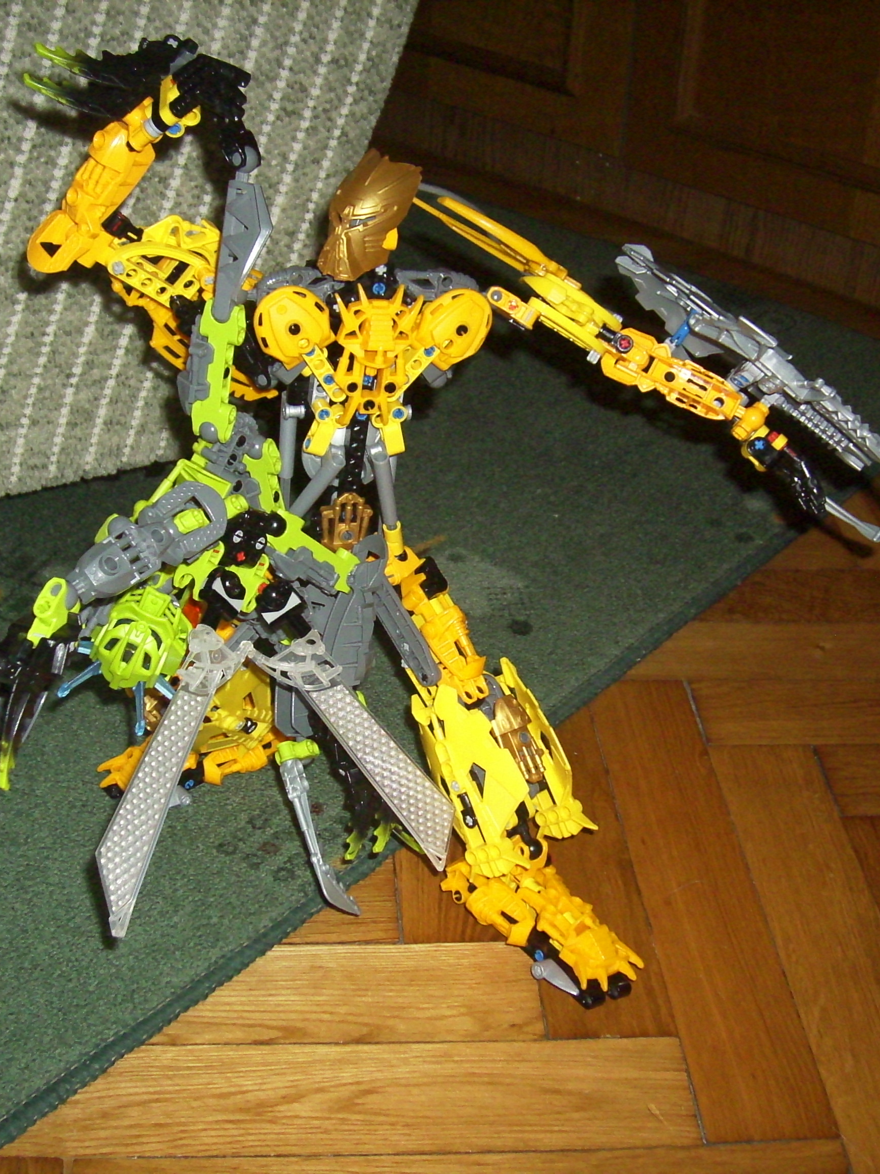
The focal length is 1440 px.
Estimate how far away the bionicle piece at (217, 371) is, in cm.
60.5
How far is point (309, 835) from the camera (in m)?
0.699
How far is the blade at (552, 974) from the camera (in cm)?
68.3
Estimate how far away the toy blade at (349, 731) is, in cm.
66.0
